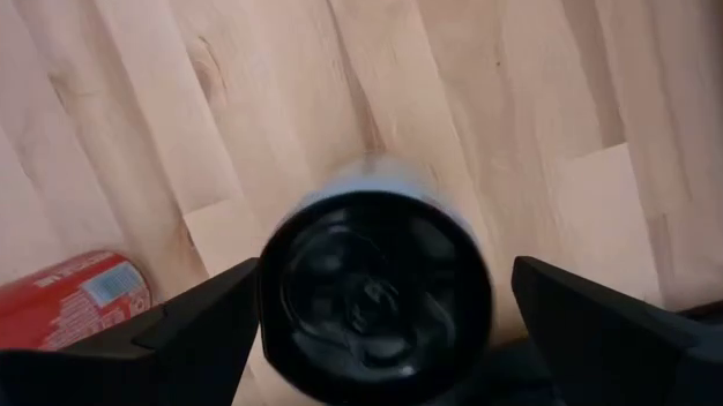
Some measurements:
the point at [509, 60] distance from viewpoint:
216mm
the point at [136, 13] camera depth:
223mm
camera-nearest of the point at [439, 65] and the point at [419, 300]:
the point at [419, 300]
